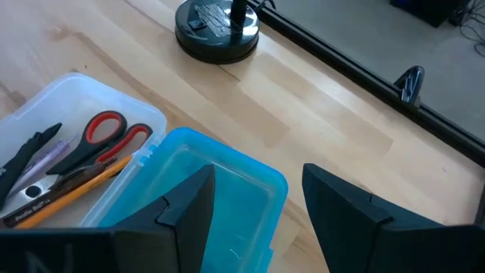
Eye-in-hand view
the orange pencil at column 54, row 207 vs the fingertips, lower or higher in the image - Lower
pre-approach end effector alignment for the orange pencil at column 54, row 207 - Left by 17.3 cm; down by 7.7 cm
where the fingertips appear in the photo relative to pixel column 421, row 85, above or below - Below
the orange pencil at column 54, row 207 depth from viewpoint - 21.2 cm
